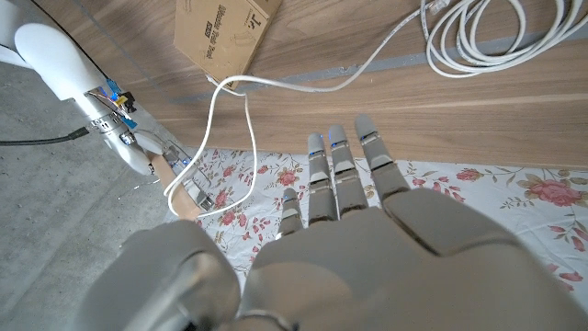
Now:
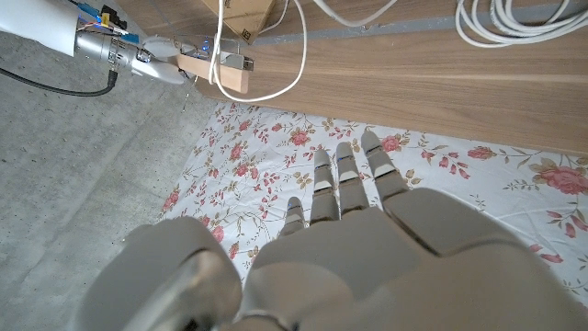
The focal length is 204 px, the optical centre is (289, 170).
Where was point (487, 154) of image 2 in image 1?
[475, 176]
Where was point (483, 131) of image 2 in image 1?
[466, 154]
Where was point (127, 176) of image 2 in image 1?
[94, 241]
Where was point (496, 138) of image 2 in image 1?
[479, 159]
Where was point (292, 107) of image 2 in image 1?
[277, 148]
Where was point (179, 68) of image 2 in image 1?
moved
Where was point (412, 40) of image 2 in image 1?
[389, 77]
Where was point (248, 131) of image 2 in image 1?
[233, 176]
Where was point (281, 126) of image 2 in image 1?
[267, 168]
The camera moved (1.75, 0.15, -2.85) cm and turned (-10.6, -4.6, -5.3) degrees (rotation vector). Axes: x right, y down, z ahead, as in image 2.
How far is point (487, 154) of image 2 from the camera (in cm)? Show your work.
Match in image 1: (475, 176)
Lens distortion: small
With the camera's turn undone = (475, 176) rotated by (10.6, 4.6, 5.3) degrees = (509, 157)
Disparity in x = 509 - 487 = 22 px
Pixels from centre = 509 - 289 = 220 px
Depth = (focal length × move right - pixels from centre × move ahead) / disparity = (204 × 1.75 - 220 × (-2.85)) / 22 = (357 - (-627)) / 22 = 984 / 22 = 44.7 cm
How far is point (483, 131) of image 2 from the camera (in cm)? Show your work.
Match in image 1: (466, 154)
Lens distortion: small
With the camera's turn undone = (466, 154) rotated by (10.6, 4.6, 5.3) degrees = (505, 131)
Disparity in x = 505 - 483 = 22 px
Pixels from centre = 505 - 289 = 216 px
Depth = (focal length × move right - pixels from centre × move ahead) / disparity = (204 × 1.75 - 216 × (-2.85)) / 22 = (357 - (-615.6)) / 22 = 972.6 / 22 = 44.2 cm
